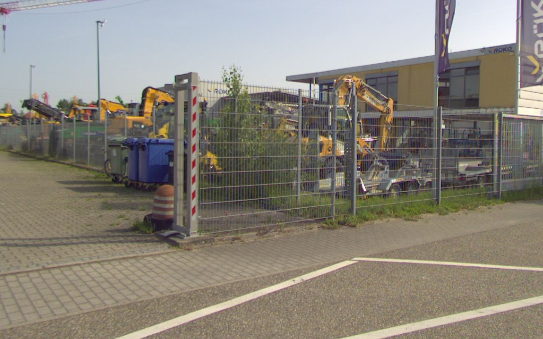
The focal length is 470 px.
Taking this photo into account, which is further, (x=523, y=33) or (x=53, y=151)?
(x=53, y=151)

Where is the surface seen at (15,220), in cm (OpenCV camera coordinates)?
(-410, 78, 783)

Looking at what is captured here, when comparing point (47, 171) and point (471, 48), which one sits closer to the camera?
point (47, 171)

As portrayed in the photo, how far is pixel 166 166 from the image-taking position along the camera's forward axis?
1244cm

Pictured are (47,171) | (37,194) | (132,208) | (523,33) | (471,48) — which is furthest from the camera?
(471,48)

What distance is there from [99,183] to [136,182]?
6.45ft

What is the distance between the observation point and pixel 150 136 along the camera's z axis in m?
20.5

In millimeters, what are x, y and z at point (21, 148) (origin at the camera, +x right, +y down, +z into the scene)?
(-18038, -1472, 34939)

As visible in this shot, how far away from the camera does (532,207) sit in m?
9.79

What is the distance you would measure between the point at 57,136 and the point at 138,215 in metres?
20.3

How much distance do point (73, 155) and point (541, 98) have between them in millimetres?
30967

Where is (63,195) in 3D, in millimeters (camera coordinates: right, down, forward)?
(-4776, 562, 11148)

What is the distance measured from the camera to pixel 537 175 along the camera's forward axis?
40.0 ft

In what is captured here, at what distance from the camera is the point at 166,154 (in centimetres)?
1237

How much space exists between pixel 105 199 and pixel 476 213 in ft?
25.6

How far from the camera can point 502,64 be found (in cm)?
3171

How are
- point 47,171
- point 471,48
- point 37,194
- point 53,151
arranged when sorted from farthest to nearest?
point 471,48 > point 53,151 > point 47,171 > point 37,194

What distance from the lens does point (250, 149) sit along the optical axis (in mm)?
10882

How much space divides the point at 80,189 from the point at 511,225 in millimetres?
10147

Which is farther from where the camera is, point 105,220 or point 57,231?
point 105,220

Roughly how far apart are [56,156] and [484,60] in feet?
93.8

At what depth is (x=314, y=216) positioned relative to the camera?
27.1ft

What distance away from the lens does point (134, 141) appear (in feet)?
41.3
